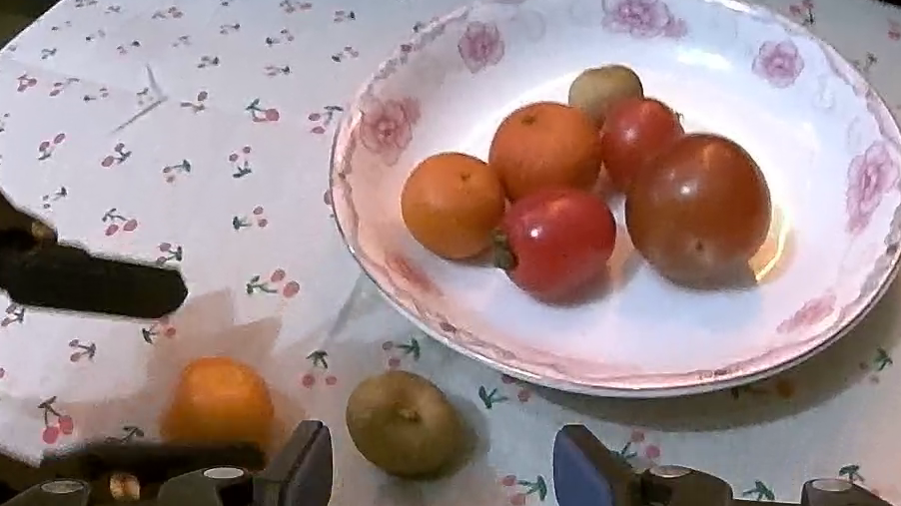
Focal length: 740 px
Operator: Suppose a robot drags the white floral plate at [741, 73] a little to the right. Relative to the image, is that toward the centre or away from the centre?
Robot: away from the centre
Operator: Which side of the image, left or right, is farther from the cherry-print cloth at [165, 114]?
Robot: right
